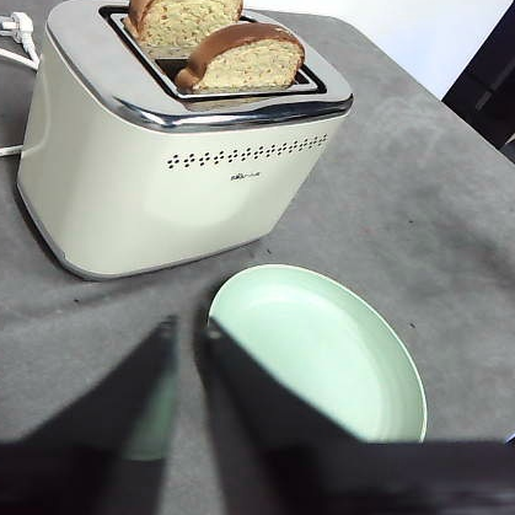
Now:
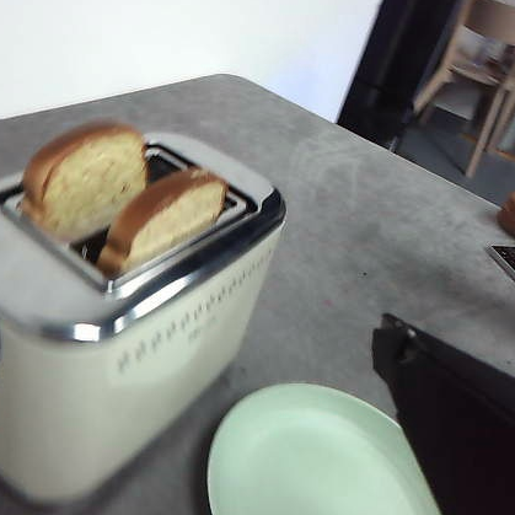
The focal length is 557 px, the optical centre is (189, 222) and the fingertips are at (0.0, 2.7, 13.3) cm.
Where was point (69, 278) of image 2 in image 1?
[148, 78]
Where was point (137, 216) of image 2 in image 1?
[217, 45]
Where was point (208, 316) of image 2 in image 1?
[253, 166]
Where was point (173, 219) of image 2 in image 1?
[247, 64]
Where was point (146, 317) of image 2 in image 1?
[202, 128]
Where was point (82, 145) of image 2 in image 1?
out of view
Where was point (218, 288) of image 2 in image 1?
[269, 140]
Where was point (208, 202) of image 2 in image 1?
[283, 64]
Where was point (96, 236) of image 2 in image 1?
[178, 62]
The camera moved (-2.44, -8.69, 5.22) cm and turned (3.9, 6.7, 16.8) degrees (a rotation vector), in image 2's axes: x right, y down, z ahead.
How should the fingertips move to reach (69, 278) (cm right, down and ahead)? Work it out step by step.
Match in image 1: (148, 78)
Lens distortion: small
Without the rotation = (148, 78) rotated by (-3.9, -6.7, -16.8) degrees = (49, 142)
Shift in y = 142 - 278 = -136 px
Pixels from centre = 142 - 222 = -80 px
Depth = (focal length * move down - pixels from centre * move ahead) / shift = (557 * (-8.69) - (-80) * 5.22) / (-136) = (-4840.33 - (-417.6)) / (-136) = -4422.73 / (-136) = 32.5 cm
Right of the camera = (x - centre x) * depth / focal length = (69 - 189) * 32.5 / 557 = -7.0 cm
Down from the camera = (y - centre y) * depth / focal length = (278 - 222) * 32.5 / 557 = 3.3 cm
From the fingertips = (right, down, depth) - fingertips = (-7.0, 3.3, 32.5) - (0.0, 2.7, 13.3) = (-7.0, 0.6, 19.2) cm
Would the fingertips close on that exact spot? no
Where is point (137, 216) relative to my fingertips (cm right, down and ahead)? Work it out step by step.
Match in image 1: (217, 45)
Lens distortion: small
Without the rotation = (217, 45) rotated by (-3.9, -6.7, -16.8) degrees = (106, 93)
Shift in y = 93 - 216 = -123 px
Pixels from centre = 93 - 222 = -129 px
Depth = (focal length * move down - pixels from centre * move ahead) / shift = (557 * (-8.69) - (-129) * 5.22) / (-123) = (-4840.33 - (-673.38)) / (-123) = -4166.95 / (-123) = 33.9 cm
Right of the camera = (x - centre x) * depth / focal length = (137 - 189) * 33.9 / 557 = -3.2 cm
Down from the camera = (y - centre y) * depth / focal length = (216 - 222) * 33.9 / 557 = -0.4 cm
From the fingertips = (right, down, depth) - fingertips = (-3.2, -0.4, 33.9) - (0.0, 2.7, 13.3) = (-3.2, -3.1, 20.6) cm
Would the fingertips close on that exact spot? no
